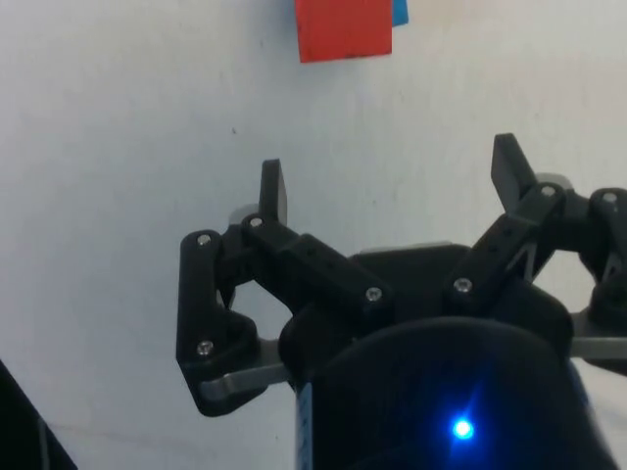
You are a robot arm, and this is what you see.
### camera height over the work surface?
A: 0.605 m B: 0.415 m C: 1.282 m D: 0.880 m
B: 0.415 m

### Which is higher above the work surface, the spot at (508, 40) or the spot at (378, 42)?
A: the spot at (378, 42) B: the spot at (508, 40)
A: the spot at (378, 42)

